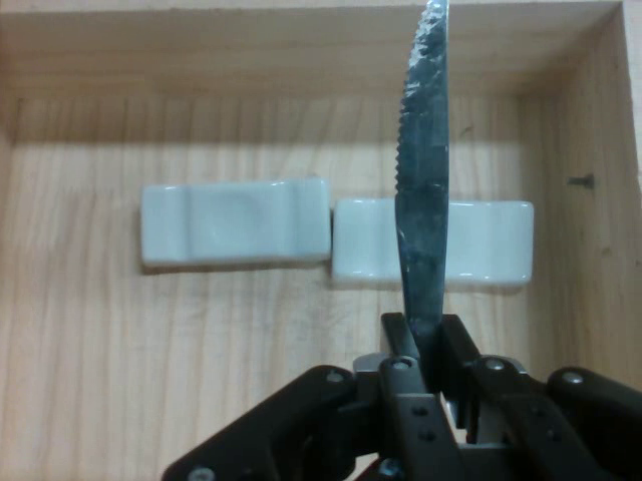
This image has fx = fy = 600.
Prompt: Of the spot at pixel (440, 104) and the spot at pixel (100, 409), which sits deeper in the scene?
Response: the spot at pixel (100, 409)

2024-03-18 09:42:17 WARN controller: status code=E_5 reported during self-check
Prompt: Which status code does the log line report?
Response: The code E_5.

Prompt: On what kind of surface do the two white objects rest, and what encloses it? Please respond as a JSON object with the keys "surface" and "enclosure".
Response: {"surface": "light-coloured wood", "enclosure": "raised wooden sides"}

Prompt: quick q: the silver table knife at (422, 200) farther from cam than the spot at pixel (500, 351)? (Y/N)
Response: N

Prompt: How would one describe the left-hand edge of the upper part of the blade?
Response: It is serrated, with a row of small teeth.

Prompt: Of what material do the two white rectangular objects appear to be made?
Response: They appear to be made of glazed ceramic.

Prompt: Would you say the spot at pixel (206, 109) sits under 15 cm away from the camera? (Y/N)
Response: N

